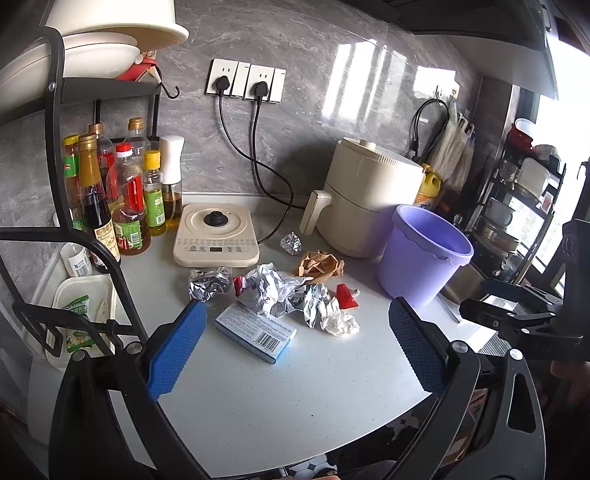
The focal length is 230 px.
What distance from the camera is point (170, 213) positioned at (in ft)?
1.552

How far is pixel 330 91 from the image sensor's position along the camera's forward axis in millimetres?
501

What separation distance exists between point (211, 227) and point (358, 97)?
51.5 centimetres

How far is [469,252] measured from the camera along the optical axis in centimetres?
36.8

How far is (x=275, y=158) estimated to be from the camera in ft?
1.872

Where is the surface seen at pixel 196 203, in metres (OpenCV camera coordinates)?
(-0.251, -0.094, 0.547)

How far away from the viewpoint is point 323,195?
0.499 m

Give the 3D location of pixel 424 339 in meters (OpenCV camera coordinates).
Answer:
(0.051, 0.040, 0.075)

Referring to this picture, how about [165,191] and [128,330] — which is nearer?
[128,330]

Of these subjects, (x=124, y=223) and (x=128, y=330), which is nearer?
(x=128, y=330)

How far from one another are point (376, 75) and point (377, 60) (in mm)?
49

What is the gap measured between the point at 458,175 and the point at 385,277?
0.624 m

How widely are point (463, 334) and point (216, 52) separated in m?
0.842

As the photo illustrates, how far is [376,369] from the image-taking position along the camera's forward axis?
306mm

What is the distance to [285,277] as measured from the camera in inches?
15.73

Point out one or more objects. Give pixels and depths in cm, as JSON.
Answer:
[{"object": "red packet", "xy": [346, 296], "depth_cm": 39.6}, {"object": "foil ball", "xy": [291, 243], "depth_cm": 48.6}, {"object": "cream air fryer", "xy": [366, 198], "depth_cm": 46.0}, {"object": "empty purple bucket", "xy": [424, 254], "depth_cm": 36.0}, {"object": "induction cooker", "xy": [216, 236], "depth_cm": 45.7}, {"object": "blue-white box", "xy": [255, 330], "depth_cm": 30.4}]

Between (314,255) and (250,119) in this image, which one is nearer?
(314,255)

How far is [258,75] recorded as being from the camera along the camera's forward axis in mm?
420
